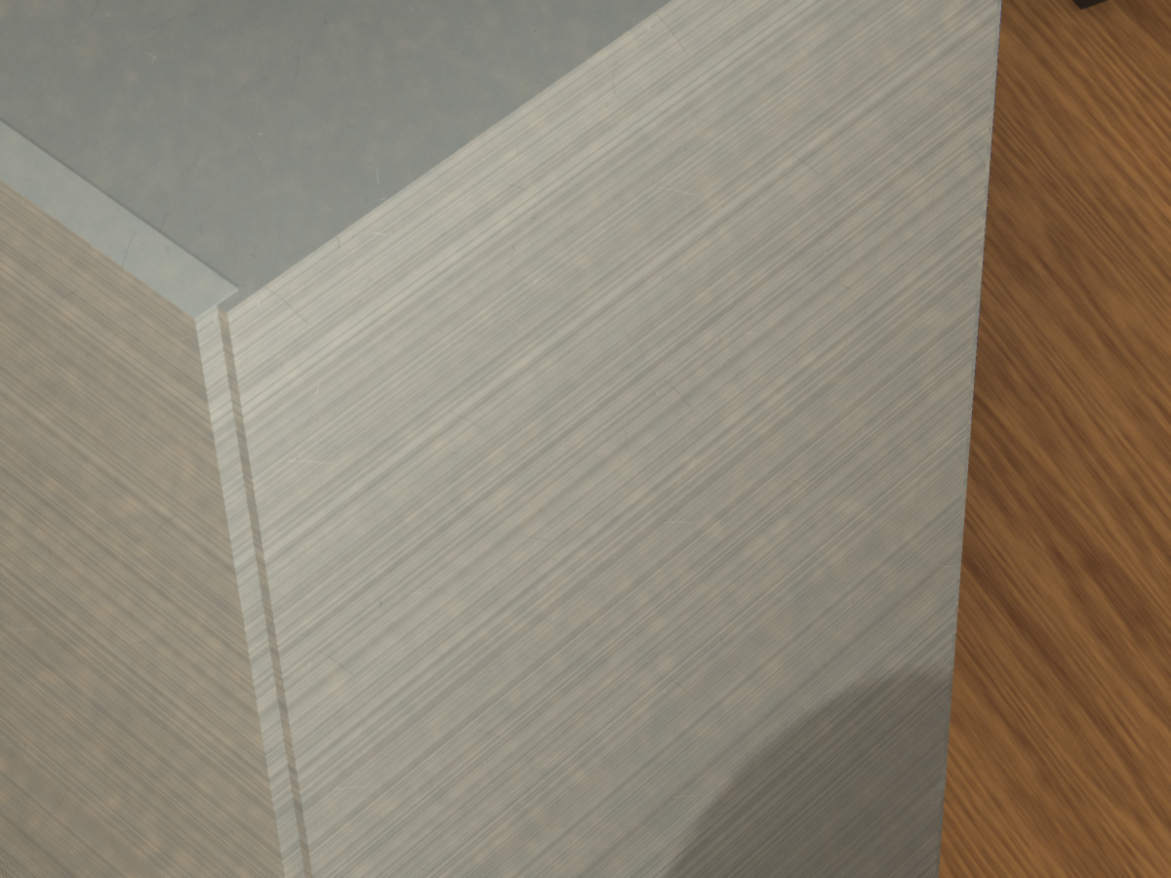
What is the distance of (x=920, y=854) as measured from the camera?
126.3 centimetres

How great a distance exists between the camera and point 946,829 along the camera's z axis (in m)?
2.29

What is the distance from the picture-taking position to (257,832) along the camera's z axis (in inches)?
36.87

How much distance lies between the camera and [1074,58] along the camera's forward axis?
2.81m

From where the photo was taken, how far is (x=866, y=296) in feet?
3.31

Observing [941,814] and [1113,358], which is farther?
[1113,358]

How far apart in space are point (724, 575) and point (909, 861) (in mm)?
263

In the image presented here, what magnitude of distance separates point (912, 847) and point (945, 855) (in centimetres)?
103.4

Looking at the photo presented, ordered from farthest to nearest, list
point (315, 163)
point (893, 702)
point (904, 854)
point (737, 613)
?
point (904, 854) → point (893, 702) → point (737, 613) → point (315, 163)

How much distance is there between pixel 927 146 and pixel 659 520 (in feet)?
0.43

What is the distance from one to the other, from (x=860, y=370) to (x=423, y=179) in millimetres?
250

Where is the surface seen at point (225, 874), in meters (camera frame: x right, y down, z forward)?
(-0.101, 0.122, 0.973)

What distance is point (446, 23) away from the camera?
2.795ft

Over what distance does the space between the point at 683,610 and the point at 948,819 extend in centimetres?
130.0

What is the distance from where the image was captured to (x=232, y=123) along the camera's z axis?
2.721ft

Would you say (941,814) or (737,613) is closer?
(737,613)

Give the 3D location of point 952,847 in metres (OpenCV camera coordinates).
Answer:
(0.242, 0.269, 2.278)

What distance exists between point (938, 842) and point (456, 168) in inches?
20.83

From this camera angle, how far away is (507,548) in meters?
0.93

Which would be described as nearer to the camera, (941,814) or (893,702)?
(893,702)

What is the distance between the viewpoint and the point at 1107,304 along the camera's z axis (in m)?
2.62

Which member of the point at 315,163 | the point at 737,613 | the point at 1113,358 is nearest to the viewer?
the point at 315,163

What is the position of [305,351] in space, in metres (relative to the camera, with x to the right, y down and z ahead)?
(-0.066, -0.021, 0.816)
